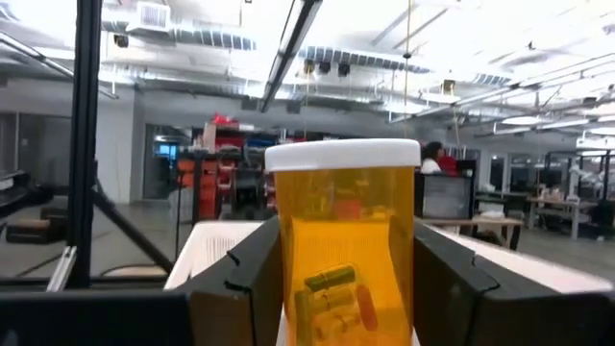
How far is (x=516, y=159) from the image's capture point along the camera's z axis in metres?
4.698

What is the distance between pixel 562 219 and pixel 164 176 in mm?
5781

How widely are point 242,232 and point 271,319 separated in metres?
0.383

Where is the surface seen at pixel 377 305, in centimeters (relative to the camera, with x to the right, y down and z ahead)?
(1.8, 3.4, 8.1)

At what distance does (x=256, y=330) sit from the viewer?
64 mm

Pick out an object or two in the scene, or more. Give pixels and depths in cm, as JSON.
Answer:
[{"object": "orange vial", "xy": [343, 239], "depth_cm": 8.2}]

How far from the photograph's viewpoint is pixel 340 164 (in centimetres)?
7.9

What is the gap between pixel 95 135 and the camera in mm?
659

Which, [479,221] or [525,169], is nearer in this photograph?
[479,221]

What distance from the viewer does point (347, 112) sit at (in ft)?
14.822

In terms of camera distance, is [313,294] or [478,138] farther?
[478,138]

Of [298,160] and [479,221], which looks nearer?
[298,160]

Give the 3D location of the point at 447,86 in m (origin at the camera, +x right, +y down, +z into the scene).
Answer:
(1.980, -1.251, 4.441)

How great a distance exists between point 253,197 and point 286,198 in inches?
21.31

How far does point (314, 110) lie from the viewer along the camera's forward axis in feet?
14.657

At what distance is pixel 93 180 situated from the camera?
0.651 meters

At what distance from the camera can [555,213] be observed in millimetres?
4509

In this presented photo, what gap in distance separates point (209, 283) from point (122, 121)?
503.7 cm
